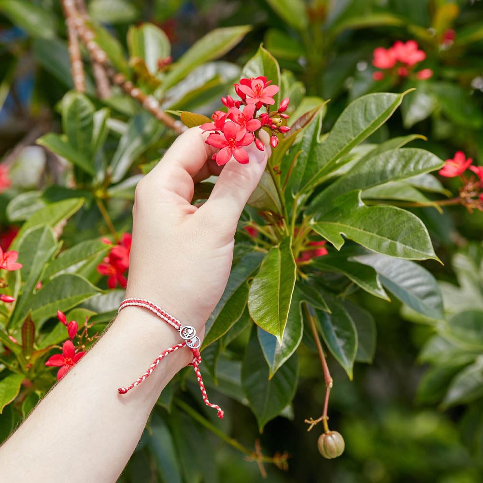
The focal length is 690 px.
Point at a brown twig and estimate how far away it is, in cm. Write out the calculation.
Location: (325, 374)
Edges: (304, 302), (326, 432)
Apparent size = √((326 - 304)² + (432 - 302)²) = 132 px
True size ≈ 8.2 cm
Distance from the camera = focal length · true size / apparent size = 690 · 8.2 / 132 = 42.9 cm
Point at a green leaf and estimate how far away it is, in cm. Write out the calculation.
Location: (378, 173)
Edges: (306, 211), (432, 153)
Apparent size = √((432 - 306)² + (211 - 153)²) = 139 px
True size ≈ 9.3 cm
Distance from the camera = focal length · true size / apparent size = 690 · 9.3 / 139 = 46.2 cm
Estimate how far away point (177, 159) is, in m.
0.41
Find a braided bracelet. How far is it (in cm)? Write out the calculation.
Location: (187, 342)
Edges: (137, 298), (220, 417)
Apparent size = √((220 - 137)² + (417 - 298)²) = 145 px
True size ≈ 8.4 cm
Distance from the camera = focal length · true size / apparent size = 690 · 8.4 / 145 = 40.0 cm
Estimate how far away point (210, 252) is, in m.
0.40
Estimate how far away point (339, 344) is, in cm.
46.6
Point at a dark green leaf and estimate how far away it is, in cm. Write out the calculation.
Location: (273, 290)
Edges: (266, 331), (284, 238)
Apparent size = √((284 - 266)² + (331 - 238)²) = 95 px
True size ≈ 5.7 cm
Distance from the camera = focal length · true size / apparent size = 690 · 5.7 / 95 = 41.4 cm
